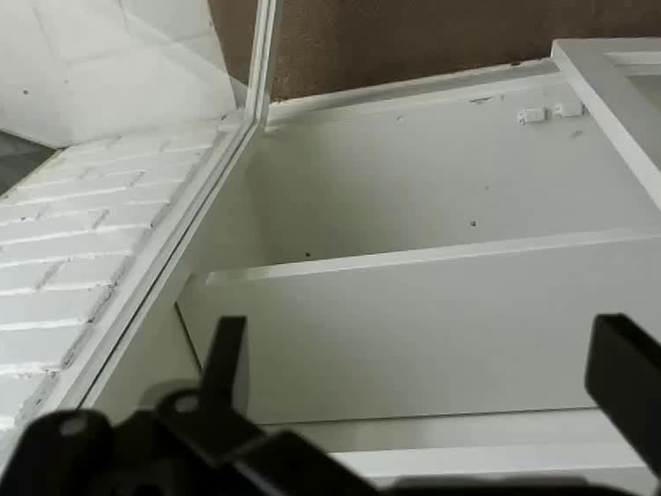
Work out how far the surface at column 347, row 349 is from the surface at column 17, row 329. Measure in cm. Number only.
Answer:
40.2
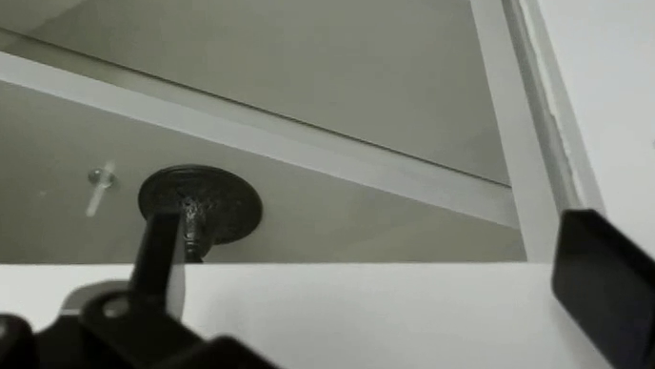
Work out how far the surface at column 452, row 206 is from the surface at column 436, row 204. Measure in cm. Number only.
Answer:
1.3
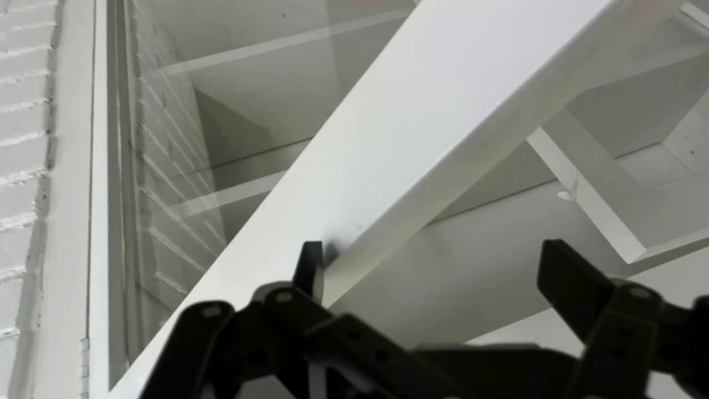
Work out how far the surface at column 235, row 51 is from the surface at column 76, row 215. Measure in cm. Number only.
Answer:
41.2
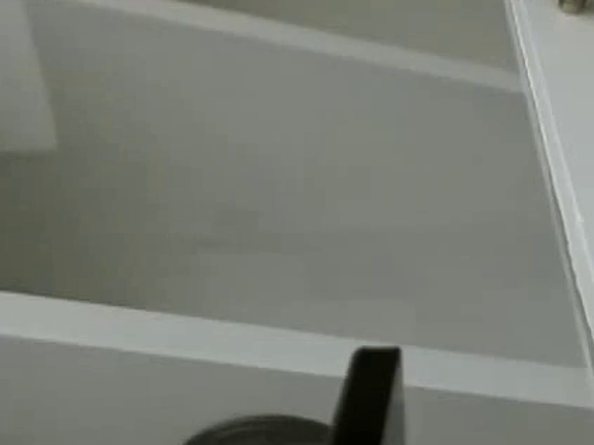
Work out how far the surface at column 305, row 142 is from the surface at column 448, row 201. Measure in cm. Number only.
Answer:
11.5
